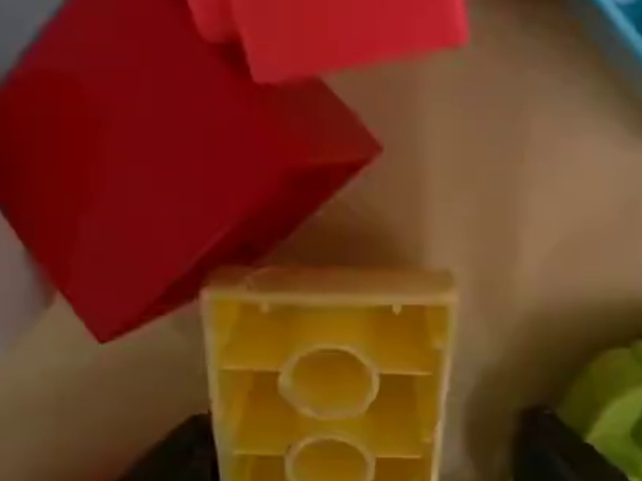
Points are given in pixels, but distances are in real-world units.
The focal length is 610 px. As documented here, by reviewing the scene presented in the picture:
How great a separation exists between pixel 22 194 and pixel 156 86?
0.067 feet

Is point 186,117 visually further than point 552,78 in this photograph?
No

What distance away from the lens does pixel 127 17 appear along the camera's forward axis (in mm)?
61

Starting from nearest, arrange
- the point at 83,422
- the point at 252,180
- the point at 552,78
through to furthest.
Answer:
the point at 252,180 < the point at 552,78 < the point at 83,422

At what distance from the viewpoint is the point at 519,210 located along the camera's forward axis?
9.5 cm

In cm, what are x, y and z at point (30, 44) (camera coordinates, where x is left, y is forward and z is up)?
(3.0, 6.4, 2.0)

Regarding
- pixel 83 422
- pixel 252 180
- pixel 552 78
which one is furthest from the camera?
pixel 83 422

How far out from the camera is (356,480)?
0.088 m

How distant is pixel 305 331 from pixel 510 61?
47mm

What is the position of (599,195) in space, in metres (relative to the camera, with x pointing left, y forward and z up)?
(-0.044, 0.093, 0.007)

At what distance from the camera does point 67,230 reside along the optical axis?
6.8 cm

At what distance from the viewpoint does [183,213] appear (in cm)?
6.4

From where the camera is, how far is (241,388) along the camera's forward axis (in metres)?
0.088

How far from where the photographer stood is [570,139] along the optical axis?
89 millimetres

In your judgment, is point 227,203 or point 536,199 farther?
point 536,199

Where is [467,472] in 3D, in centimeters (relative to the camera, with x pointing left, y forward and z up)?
(-3.0, 12.3, -4.7)

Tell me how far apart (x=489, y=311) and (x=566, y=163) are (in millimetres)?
29

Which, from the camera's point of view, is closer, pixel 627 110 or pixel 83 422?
pixel 627 110

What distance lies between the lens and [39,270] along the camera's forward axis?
0.072 meters

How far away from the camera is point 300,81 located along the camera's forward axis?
3.03 inches

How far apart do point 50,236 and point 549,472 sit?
6.6 centimetres

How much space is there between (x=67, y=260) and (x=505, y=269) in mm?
66

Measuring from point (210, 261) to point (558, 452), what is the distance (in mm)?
49
